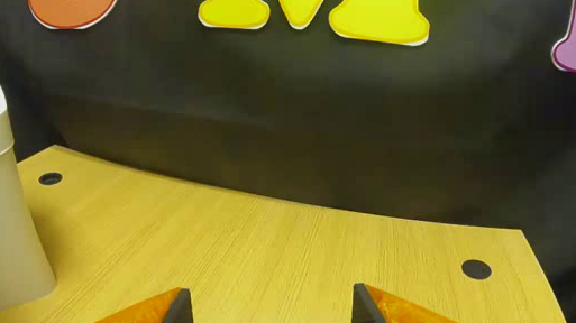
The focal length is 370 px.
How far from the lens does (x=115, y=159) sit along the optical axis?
0.688 m

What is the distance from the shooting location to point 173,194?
2.058 feet

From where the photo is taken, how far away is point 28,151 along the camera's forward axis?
676 mm

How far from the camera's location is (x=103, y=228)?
0.511m

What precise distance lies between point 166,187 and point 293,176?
24.1 centimetres

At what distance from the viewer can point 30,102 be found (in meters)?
0.613

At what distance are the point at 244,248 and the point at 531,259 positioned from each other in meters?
0.498

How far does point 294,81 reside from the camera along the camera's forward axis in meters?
0.508

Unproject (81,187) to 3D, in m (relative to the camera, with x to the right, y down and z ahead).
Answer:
(-0.392, 0.065, 0.602)

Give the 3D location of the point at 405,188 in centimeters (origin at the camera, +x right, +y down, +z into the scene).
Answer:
(19.7, 5.5, 57.6)

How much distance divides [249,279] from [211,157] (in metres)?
0.262

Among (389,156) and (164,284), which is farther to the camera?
(389,156)

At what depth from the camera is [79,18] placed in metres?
0.524

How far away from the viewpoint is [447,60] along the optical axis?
0.439m

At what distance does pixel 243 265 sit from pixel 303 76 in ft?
1.042

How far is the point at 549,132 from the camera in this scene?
457 millimetres

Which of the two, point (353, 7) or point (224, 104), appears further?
point (224, 104)

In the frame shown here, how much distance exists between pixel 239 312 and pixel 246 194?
286mm

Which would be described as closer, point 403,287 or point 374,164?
point 403,287

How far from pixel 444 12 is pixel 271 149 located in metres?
0.357

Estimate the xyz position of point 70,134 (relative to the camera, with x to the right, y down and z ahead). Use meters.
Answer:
(-0.469, -0.058, 0.669)
